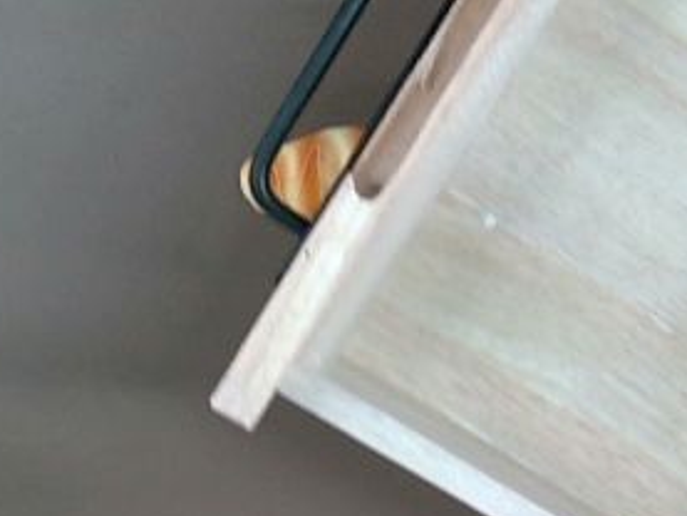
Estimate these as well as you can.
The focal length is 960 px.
does the point at (50, 55) exceed 100 cm in distance from the camera
Write 1 for yes and 0 for no. Answer: 0
What's the distance to the point at (519, 152) from the camera position? (Unit: cm) Answer: About 41.1 cm.
Which object lies further away from the lens, the point at (110, 50) or the point at (561, 214)? Answer: The point at (110, 50).
distance camera the point at (462, 254)
(Unit: cm) Answer: About 41.4 cm.
How far from the camera would you say the point at (497, 308) is? (Unit: cm) Answer: About 41.6 cm.
